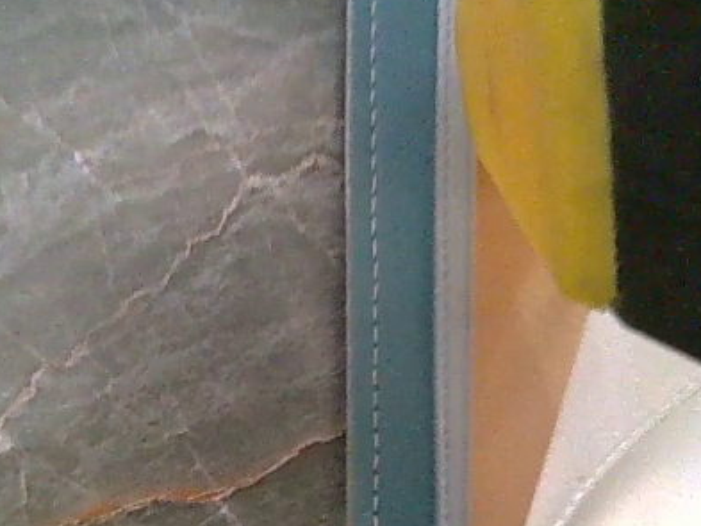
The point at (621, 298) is 2.1 in above the counter.
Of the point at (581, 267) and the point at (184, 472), the point at (184, 472) is lower.
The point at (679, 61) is 2.4 in above the counter.
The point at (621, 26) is 2.3 in above the counter.
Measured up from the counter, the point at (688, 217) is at 2.3 in.
